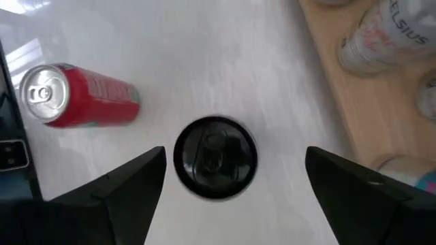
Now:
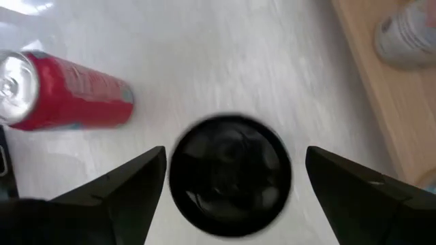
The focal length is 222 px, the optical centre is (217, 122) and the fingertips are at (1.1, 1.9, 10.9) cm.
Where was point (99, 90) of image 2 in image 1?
[112, 93]
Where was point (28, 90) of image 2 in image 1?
[60, 95]
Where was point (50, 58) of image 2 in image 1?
[75, 69]
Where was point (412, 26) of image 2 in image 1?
[357, 46]
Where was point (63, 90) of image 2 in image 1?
[86, 95]
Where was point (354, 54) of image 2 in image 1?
[322, 64]
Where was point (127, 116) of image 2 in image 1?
[135, 115]
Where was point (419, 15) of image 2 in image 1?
[360, 38]
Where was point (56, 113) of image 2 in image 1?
[81, 114]
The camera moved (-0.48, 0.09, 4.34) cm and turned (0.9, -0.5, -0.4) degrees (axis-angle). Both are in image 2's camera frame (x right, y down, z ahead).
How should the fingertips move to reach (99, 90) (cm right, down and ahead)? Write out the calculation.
Same point in image 1: (112, 93)
Lens distortion: small
Without the rotation = (112, 93) rotated by (-0.9, 0.5, 0.4) degrees = (115, 96)
Disparity in x = 115 - 99 = 16 px
Pixels from centre = 115 - 217 = -102 px
Depth = (focal length * move right - pixels from centre * move ahead) / disparity = (222 * (-0.48) - (-102) * 4.34) / 16 = (-106.56 - (-442.68)) / 16 = 336.12 / 16 = 21.0 cm
Right of the camera = (x - centre x) * depth / focal length = (99 - 217) * 21.0 / 222 = -11.2 cm
Down from the camera = (y - centre y) * depth / focal length = (90 - 122) * 21.0 / 222 = -3.0 cm
From the fingertips = (right, down, depth) - fingertips = (-11.2, -3.0, 21.0) - (1.1, 1.9, 10.9) = (-12.3, -4.9, 10.1) cm
Would closing now pinch that exact spot? no
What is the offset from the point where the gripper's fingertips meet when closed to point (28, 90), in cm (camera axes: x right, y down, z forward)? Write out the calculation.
Same point in image 1: (60, 95)
Lens distortion: small
Without the rotation = (60, 95) rotated by (-0.9, 0.5, 0.4) degrees = (63, 98)
Disparity in x = 63 - 28 = 35 px
Pixels from centre = 63 - 217 = -154 px
Depth = (focal length * move right - pixels from centre * move ahead) / disparity = (222 * (-0.48) - (-154) * 4.34) / 35 = (-106.56 - (-668.36)) / 35 = 561.8 / 35 = 16.1 cm
Right of the camera ~ -13.9 cm
Down from the camera ~ -2.4 cm
From the fingertips = (right, down, depth) - fingertips = (-13.9, -2.4, 16.1) - (1.1, 1.9, 10.9) = (-15.0, -4.3, 5.2) cm
Would closing now pinch that exact spot? no
